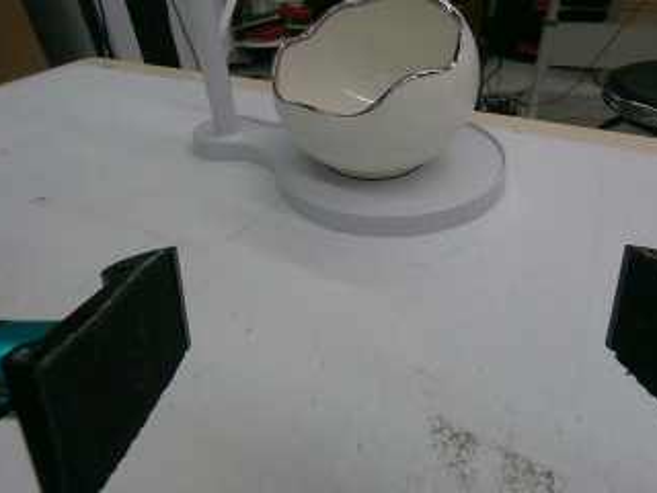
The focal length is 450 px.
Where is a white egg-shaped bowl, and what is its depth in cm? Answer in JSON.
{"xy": [376, 72], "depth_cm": 32.6}
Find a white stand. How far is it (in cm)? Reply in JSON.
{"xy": [430, 200], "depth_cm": 27.9}
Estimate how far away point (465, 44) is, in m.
0.25
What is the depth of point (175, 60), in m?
1.50
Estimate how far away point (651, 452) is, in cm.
16.4
